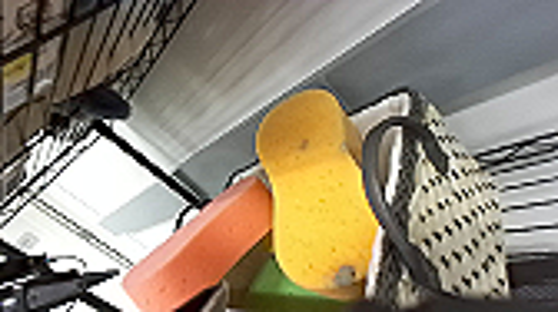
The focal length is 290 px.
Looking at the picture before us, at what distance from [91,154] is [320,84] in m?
0.861

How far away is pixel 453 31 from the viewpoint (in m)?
0.329

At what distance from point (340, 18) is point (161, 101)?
45.6cm

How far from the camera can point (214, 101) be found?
1.969ft

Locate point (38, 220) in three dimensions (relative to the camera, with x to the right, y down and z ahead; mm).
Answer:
(-1836, 491, 2274)

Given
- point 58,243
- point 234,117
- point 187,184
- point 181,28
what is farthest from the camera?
point 58,243

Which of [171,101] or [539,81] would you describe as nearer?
[539,81]

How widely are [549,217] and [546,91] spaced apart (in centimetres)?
23.7

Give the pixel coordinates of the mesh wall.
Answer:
[453,224]

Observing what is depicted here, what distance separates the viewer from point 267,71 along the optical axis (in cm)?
48.4

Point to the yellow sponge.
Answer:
[310,200]

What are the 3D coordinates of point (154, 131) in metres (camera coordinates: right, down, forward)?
(-0.306, -0.072, 0.761)

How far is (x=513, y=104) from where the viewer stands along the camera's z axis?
14.35 inches

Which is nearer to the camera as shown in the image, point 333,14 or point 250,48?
point 333,14

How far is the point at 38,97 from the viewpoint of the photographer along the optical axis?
1.101ft

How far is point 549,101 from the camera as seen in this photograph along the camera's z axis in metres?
0.343

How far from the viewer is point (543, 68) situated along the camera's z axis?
323mm

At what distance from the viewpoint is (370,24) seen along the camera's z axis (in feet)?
1.205

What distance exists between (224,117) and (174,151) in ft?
0.786
